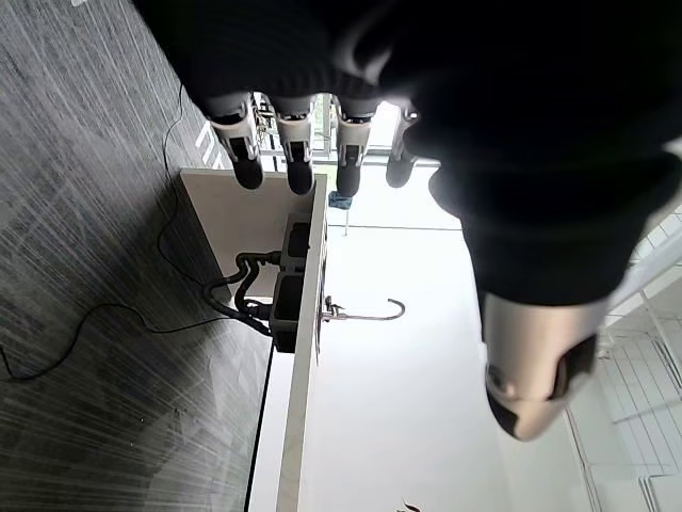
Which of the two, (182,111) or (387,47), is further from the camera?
(182,111)

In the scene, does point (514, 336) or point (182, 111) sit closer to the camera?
point (514, 336)

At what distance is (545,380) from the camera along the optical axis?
7.2 cm

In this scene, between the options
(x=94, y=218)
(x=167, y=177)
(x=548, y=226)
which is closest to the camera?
(x=548, y=226)

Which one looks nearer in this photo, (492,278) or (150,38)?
(492,278)

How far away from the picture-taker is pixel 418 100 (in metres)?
0.061

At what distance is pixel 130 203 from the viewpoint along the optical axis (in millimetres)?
1131

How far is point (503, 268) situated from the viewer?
0.221 feet

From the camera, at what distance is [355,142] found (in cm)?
15.3

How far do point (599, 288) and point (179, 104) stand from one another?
1669 mm

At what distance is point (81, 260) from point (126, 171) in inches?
13.33

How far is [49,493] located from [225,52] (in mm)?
1298

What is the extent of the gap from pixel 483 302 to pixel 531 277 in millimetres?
16

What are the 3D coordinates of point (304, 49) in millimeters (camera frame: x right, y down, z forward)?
(-9, -45, 67)

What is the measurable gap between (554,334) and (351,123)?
0.363ft

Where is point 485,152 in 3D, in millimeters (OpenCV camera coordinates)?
(24, -21, 58)

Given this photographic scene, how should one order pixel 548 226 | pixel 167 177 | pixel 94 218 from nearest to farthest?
1. pixel 548 226
2. pixel 94 218
3. pixel 167 177

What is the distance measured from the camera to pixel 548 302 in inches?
2.64

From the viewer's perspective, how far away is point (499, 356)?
0.077 metres

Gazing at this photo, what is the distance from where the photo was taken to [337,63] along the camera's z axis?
2.66 inches

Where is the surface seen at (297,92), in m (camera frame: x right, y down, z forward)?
(-0.013, -0.048, 0.088)

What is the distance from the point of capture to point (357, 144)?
0.507 feet

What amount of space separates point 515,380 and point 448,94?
0.195ft
